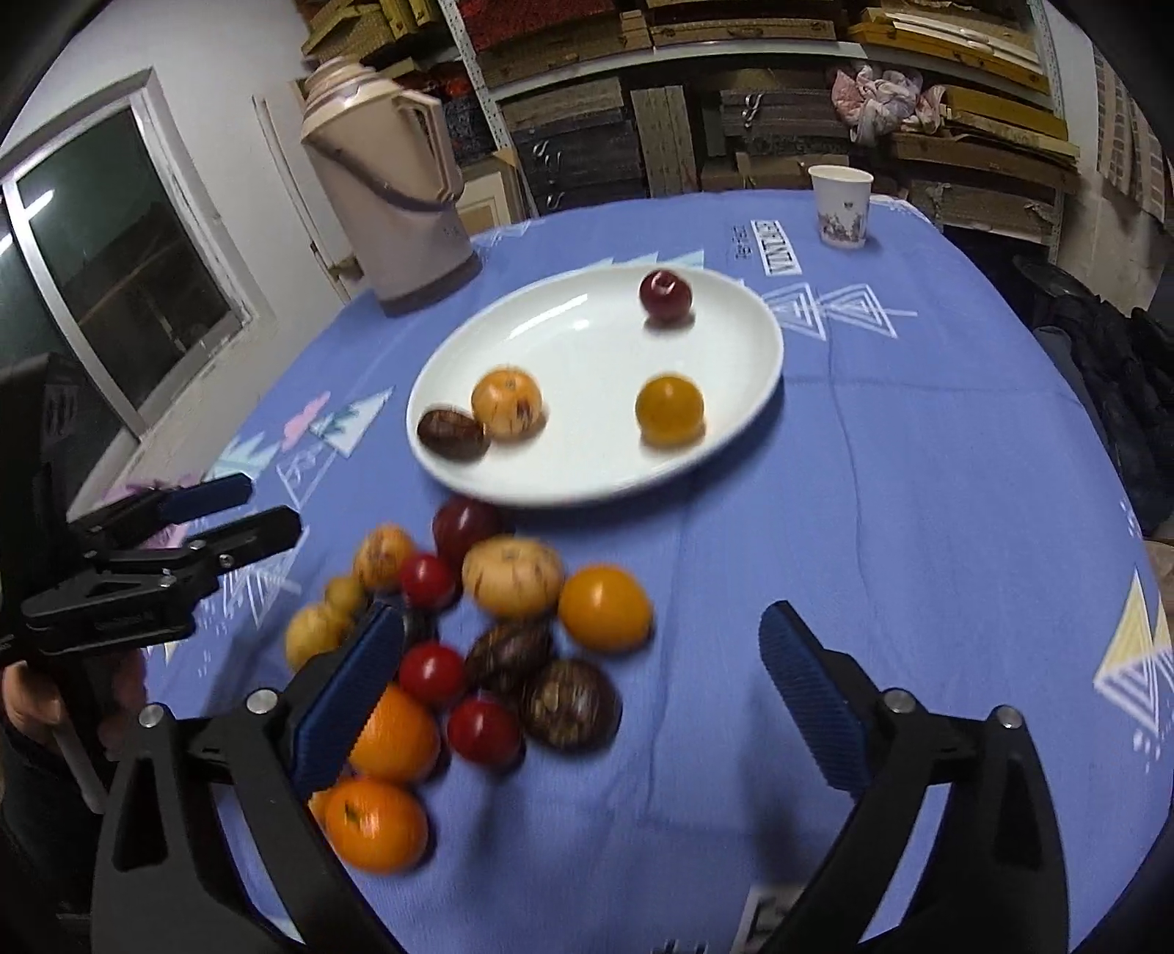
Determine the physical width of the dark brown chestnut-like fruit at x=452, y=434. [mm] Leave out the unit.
30
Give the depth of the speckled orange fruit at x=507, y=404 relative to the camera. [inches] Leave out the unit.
10.4
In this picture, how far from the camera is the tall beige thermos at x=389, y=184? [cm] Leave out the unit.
40.3
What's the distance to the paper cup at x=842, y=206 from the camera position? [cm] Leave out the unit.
33.8
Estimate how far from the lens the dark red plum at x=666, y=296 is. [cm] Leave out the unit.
31.1
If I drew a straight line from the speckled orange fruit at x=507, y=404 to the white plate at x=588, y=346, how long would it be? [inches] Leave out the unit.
4.3
